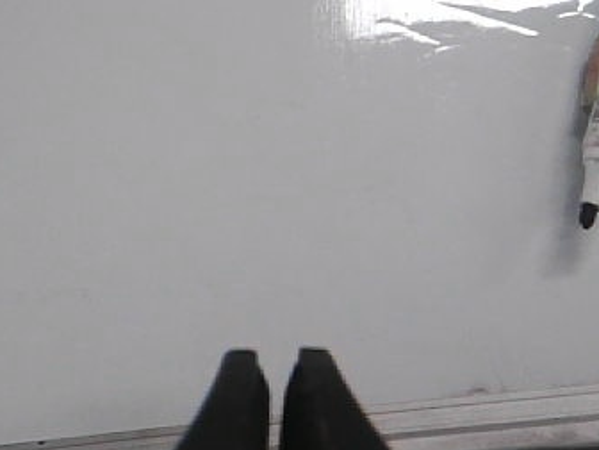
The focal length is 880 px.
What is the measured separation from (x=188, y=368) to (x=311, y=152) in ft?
0.28

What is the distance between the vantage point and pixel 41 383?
0.964ft

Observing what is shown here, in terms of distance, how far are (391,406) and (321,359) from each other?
0.18m

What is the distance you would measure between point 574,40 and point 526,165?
0.166 feet

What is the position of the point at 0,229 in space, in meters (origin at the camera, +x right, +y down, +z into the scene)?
(-0.105, 0.001, 0.307)

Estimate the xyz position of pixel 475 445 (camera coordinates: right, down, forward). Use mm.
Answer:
(53, 66, 275)

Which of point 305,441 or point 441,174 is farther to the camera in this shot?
point 441,174

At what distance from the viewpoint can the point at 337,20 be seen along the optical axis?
0.32 metres

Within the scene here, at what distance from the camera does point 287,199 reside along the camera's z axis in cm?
30.4

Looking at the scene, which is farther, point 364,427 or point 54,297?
point 54,297

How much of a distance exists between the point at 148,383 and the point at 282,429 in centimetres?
19.8

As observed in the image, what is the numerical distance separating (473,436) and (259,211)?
100 millimetres

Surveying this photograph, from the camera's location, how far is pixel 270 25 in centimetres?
32.1

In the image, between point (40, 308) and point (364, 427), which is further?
point (40, 308)

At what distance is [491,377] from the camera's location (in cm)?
28.6

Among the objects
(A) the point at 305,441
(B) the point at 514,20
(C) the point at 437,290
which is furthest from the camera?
(B) the point at 514,20

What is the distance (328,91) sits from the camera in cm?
31.3

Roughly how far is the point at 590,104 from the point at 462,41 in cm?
5.0

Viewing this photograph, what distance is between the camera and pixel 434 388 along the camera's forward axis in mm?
286

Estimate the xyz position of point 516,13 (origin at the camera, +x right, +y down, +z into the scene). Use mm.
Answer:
(78, -76, 316)

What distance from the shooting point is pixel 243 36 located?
1.051 feet

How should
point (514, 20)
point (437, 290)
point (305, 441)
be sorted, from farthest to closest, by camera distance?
point (514, 20) > point (437, 290) > point (305, 441)

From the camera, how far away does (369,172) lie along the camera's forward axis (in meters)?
0.30
